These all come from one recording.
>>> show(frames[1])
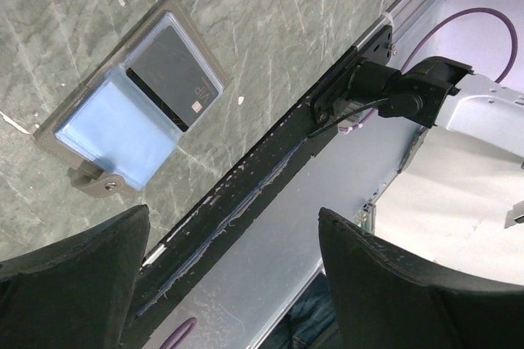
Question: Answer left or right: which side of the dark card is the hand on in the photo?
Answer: right

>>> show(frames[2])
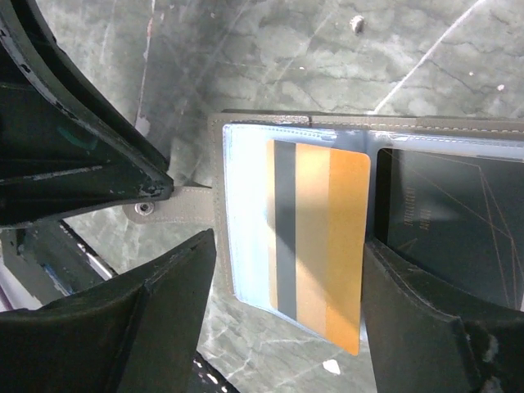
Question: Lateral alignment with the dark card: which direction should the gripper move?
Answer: right

